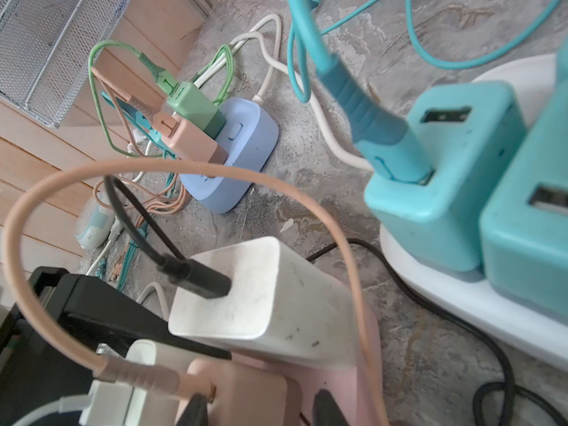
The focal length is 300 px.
From the wrist camera's view, if the gripper slides right, is it moving toward or away from the white strip at x=516, y=334?
=> toward
Suppose the green plug at x=192, y=104 is centered in the frame; which way should the camera turn to center the white strip at x=516, y=334 instead, right or left?
=> right
If a radar at the camera scanned the scene, which of the white strip at x=516, y=334 or the peach plug at x=191, y=140 would give the shorter echo delay?
=> the white strip
If I widen the canvas only on the side where the green plug at x=192, y=104 lies relative to the gripper, do I extend the right or left edge?
=> left
If a pan meant to centre the peach plug at x=191, y=140 went the wrong way, which edge of the view would the peach plug at x=191, y=140 drift toward, left or right?
=> left
To push the peach plug at x=191, y=140 aside, should the gripper travel along the right or left part of the frame?
=> left
